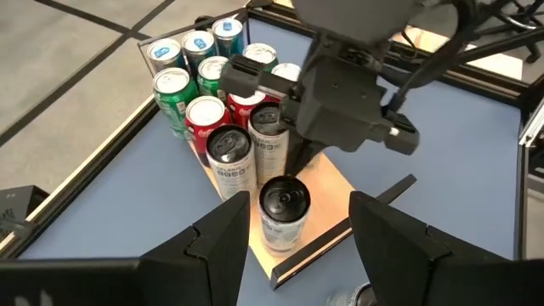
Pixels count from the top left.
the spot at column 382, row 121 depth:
18.9 centimeters
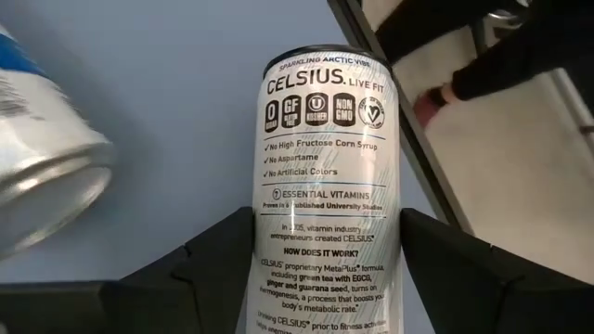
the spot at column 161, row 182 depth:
11.7 centimeters
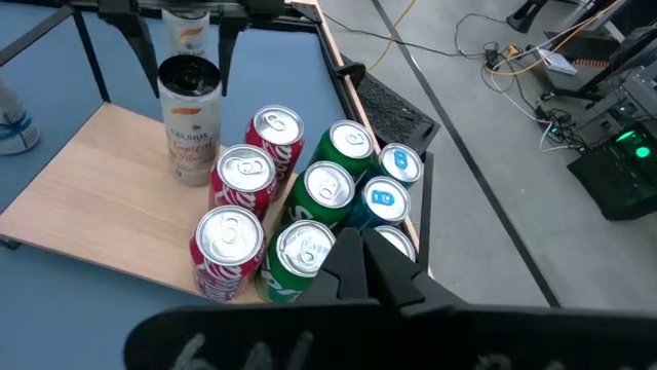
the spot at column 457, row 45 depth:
276.7 centimeters
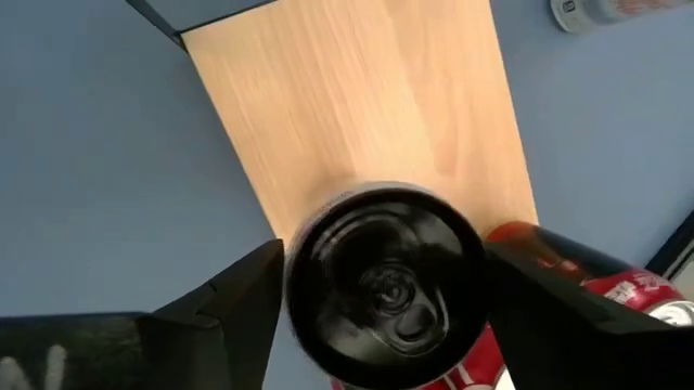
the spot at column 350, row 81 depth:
22.6 centimeters
